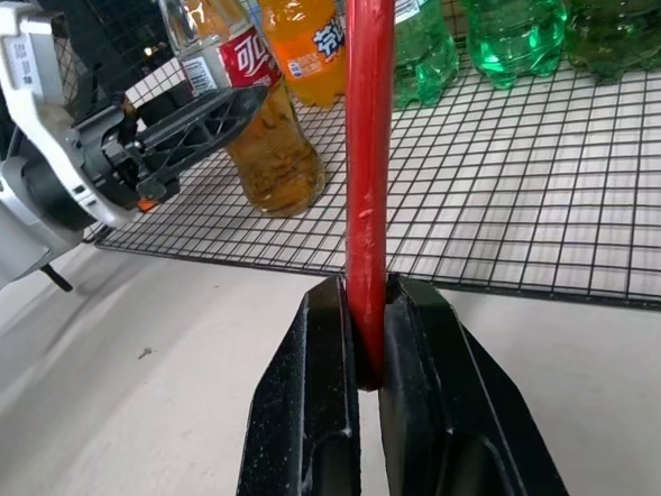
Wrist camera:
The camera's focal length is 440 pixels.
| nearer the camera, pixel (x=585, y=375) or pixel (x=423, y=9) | pixel (x=585, y=375) |
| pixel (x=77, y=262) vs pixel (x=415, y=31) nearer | pixel (x=415, y=31) |
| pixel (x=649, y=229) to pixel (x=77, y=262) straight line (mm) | 382 |
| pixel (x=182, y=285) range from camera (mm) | 277 |
